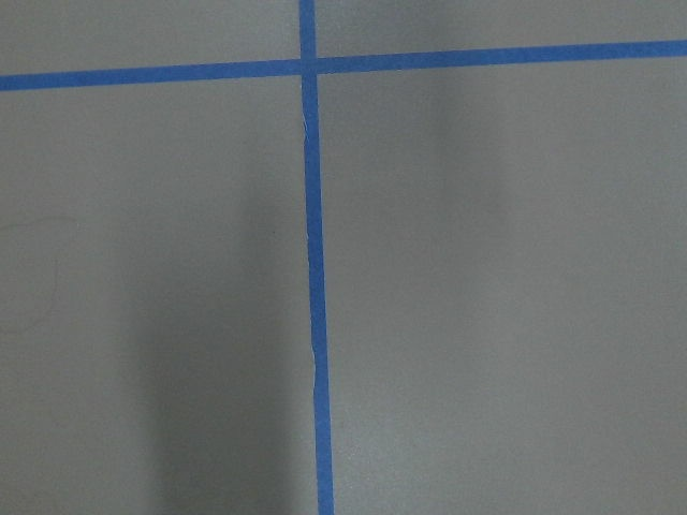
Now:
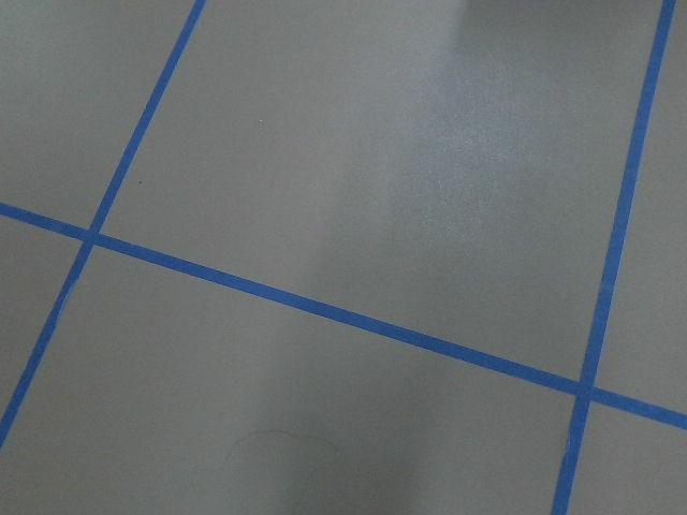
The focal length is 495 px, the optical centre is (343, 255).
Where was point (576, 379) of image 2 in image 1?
[298, 56]
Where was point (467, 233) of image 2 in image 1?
out of view
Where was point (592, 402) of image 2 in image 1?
[318, 76]
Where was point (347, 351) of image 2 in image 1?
[50, 117]
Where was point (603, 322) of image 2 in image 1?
out of view
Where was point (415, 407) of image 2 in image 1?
[141, 148]
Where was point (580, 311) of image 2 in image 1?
out of view
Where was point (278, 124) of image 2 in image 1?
out of view
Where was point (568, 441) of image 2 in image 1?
[305, 124]
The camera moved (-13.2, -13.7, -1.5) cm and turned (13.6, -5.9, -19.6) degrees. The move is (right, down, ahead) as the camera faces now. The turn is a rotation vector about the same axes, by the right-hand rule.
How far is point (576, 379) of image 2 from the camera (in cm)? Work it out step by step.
Match in image 1: (298, 56)
Lens distortion: small
Corrected for the turn = (298, 56) rotated by (-13.6, 5.9, 19.6) degrees = (395, 186)
Disparity in y = 186 - 379 = -193 px
Pixels from centre = 186 - 255 = -69 px
Depth = (focal length * move down - pixels from centre * move ahead) / disparity = (495 * (-13.7) - (-69) * (-1.5)) / (-193) = (-6781.5 - 103.5) / (-193) = -6885 / (-193) = 35.7 cm
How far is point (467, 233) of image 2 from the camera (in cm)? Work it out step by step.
Match in image 1: out of view, so can't triangulate
Depth by eye: about 38.8 cm
